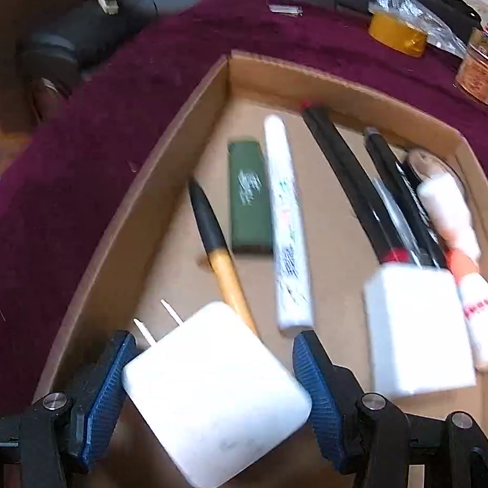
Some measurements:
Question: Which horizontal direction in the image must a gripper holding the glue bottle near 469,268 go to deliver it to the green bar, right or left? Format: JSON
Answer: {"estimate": "left"}

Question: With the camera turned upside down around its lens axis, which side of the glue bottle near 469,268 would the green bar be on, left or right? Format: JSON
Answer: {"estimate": "right"}

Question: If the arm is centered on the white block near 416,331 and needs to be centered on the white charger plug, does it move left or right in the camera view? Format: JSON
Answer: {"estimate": "left"}

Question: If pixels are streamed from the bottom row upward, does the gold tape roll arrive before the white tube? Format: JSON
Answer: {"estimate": "no"}

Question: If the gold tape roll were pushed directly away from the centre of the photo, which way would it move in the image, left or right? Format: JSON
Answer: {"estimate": "right"}

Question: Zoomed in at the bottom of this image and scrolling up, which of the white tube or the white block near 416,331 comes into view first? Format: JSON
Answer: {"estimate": "the white block"}

